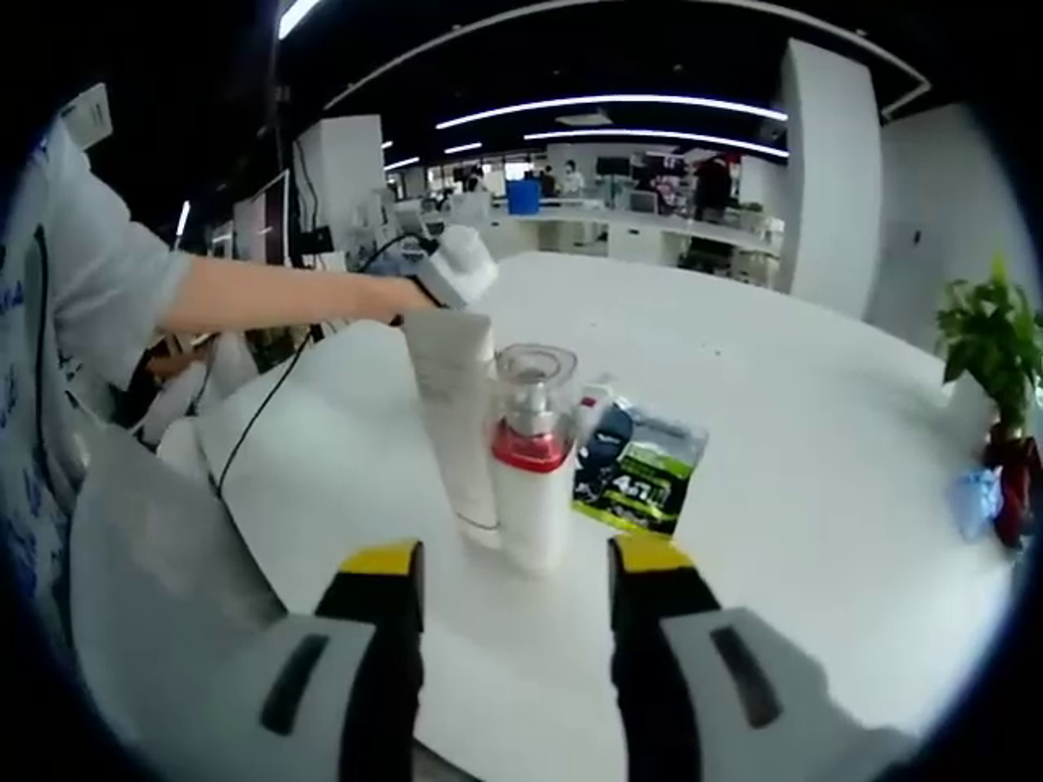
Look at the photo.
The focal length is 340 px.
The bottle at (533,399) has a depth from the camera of 15cm.
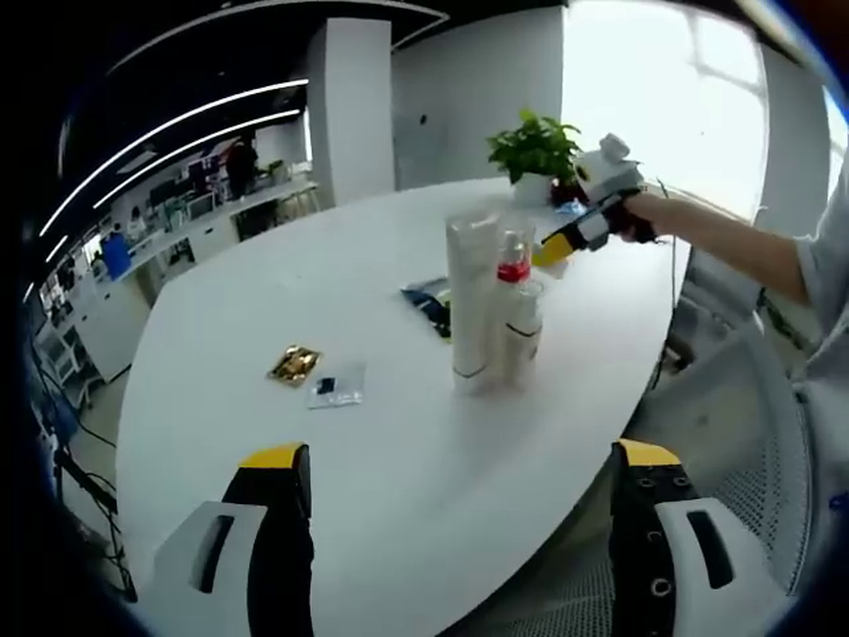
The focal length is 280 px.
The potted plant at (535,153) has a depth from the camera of 76cm.
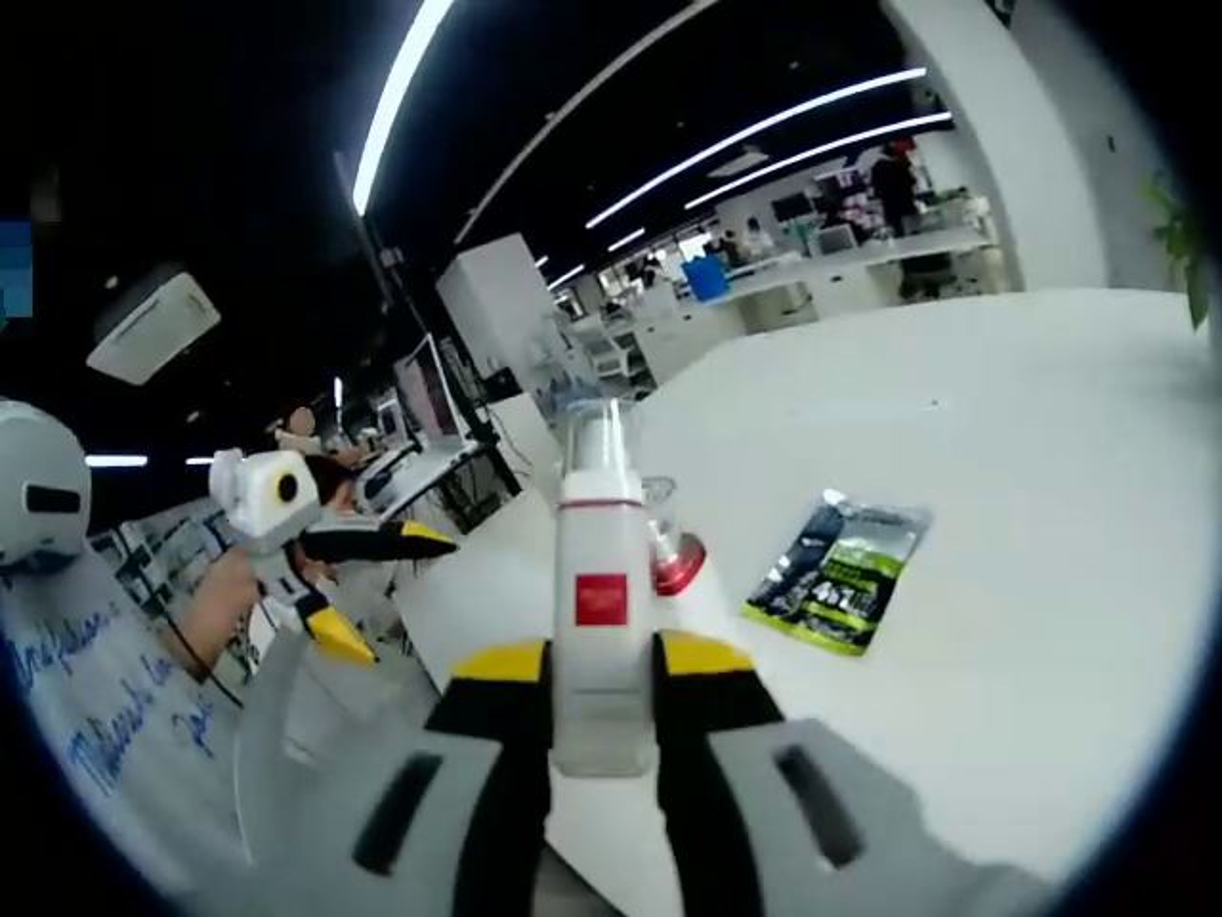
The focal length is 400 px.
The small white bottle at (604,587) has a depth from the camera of 11cm.
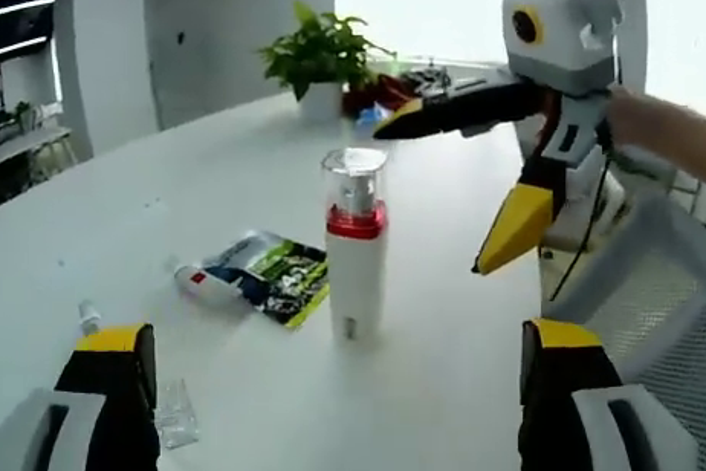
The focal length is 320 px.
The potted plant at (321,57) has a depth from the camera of 86cm.
